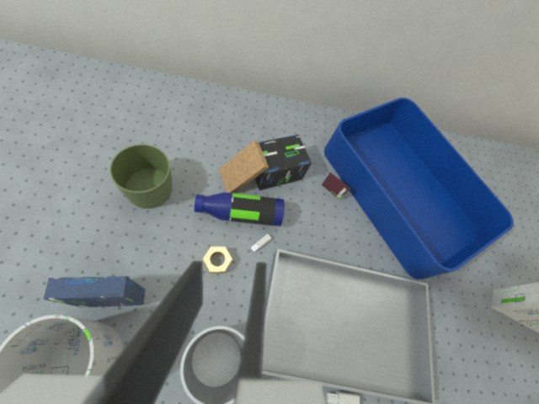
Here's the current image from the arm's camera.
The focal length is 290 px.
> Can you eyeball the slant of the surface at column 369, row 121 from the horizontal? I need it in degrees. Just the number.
90
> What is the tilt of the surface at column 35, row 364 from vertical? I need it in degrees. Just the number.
2
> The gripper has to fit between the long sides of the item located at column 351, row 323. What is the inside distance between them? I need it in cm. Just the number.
16.8
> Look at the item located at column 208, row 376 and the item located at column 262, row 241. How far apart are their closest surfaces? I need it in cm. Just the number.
12.8
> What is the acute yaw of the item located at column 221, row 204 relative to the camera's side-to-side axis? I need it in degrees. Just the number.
3
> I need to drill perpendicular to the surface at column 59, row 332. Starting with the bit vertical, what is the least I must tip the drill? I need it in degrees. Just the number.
88
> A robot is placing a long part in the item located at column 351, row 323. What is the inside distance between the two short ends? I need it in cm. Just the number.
25.5
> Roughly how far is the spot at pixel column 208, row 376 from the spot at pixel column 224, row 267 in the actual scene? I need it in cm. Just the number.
14.9
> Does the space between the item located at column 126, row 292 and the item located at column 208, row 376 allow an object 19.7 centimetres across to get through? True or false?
False
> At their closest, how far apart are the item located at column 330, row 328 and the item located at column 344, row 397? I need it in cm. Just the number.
0.5
